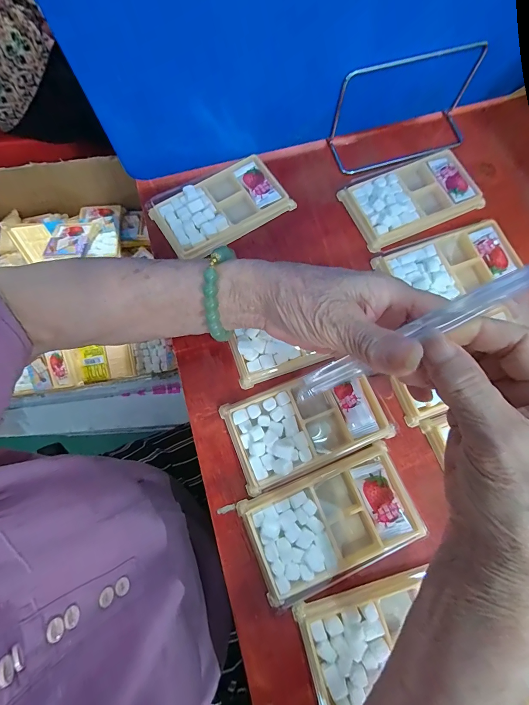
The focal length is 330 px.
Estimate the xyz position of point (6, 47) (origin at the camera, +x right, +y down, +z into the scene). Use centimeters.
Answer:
(-40.4, -47.8, 51.1)

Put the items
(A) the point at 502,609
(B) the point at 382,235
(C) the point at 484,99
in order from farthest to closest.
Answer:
(C) the point at 484,99
(B) the point at 382,235
(A) the point at 502,609

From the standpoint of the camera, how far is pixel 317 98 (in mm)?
339

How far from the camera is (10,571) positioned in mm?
192

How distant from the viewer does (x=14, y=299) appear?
238 millimetres

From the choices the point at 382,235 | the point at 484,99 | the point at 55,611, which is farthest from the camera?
the point at 484,99

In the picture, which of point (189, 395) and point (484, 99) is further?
point (484, 99)

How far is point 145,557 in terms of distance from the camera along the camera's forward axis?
0.947ft

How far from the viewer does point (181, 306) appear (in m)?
0.23

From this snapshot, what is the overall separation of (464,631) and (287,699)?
0.18 meters

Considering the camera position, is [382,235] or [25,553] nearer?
[25,553]

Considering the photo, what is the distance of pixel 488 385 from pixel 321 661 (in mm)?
246

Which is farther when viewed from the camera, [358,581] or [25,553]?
[358,581]

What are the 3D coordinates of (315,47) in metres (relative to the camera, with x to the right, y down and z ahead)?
(0.046, -0.277, 0.296)

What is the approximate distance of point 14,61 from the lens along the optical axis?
52.5cm

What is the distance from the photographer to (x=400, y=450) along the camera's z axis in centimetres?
29.0

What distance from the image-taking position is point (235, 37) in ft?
0.89

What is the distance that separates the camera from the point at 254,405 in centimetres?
28.8

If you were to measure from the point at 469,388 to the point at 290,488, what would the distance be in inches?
6.95

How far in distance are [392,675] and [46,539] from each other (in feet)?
0.74

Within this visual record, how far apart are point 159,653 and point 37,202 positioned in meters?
0.67

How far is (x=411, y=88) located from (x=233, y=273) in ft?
1.02

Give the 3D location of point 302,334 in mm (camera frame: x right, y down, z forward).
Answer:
(22, -10, 190)
